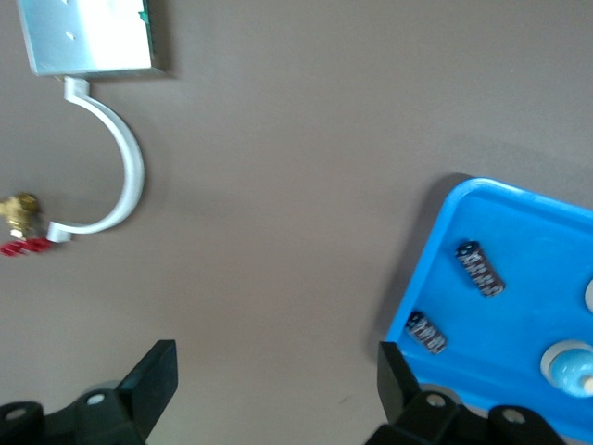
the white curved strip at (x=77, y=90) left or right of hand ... Left.
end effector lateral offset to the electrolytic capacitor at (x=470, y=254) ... Right by 7.8 inches.
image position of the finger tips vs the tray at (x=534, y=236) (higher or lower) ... Lower.
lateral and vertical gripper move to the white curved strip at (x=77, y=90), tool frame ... Left by 9.3 inches and up by 7.6 inches.
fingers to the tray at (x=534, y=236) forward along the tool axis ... 9.9 inches.
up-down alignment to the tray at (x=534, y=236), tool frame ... Up by 1.1 inches.
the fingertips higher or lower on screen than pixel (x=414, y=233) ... Lower.
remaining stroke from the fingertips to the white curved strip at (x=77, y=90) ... 9.8 inches.
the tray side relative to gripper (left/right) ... Right.
